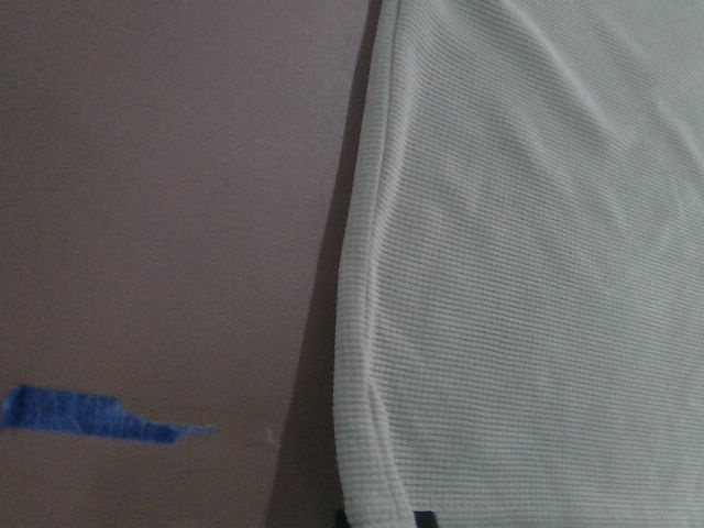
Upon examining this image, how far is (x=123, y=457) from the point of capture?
131 millimetres

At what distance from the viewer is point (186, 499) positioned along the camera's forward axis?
13.6cm

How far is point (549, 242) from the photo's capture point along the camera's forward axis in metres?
0.20

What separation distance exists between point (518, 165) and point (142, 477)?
0.17 metres

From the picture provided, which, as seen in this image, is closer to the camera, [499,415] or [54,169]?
[54,169]

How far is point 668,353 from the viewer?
22.3cm

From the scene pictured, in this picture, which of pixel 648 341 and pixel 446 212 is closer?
pixel 446 212

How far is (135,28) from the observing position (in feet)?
0.47

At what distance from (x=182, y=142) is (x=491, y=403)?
134mm

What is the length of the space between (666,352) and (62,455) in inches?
9.07

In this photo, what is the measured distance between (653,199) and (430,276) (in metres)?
0.13

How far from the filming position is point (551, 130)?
0.684 ft

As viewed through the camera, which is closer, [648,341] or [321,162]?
[321,162]

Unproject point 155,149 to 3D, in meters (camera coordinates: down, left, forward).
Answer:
(-0.033, 0.055, 0.143)

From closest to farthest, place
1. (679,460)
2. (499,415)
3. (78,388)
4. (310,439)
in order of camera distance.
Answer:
(78,388) < (310,439) < (499,415) < (679,460)

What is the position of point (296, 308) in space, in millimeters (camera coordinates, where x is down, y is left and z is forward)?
(13, 17, 155)

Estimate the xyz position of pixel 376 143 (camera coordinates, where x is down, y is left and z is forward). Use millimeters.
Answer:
(-42, -8, 173)

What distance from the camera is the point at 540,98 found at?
0.21 metres

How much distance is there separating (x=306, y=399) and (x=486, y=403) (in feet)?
0.22

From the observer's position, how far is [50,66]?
134 mm

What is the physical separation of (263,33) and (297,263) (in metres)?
0.07

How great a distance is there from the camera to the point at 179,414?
13.8cm

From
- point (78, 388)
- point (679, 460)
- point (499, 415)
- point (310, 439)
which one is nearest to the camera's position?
point (78, 388)
